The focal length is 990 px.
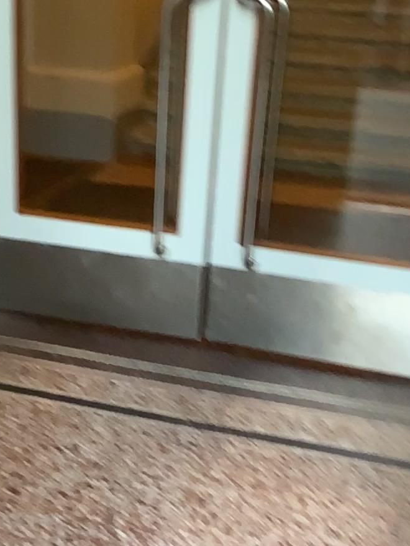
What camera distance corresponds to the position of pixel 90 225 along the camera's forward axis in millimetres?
3608

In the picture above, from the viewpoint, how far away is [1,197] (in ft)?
12.1

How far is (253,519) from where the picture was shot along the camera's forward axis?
104 inches

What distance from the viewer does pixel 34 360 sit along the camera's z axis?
11.3ft

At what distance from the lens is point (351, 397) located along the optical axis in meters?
3.34

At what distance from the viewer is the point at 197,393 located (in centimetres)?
329

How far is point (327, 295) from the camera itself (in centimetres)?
349

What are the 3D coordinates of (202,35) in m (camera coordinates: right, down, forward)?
(-0.01, -0.79, 3.32)

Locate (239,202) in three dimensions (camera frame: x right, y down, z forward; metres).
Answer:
(0.12, -0.25, 3.51)

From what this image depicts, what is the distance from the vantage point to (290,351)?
3.60m

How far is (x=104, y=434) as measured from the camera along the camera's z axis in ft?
9.83
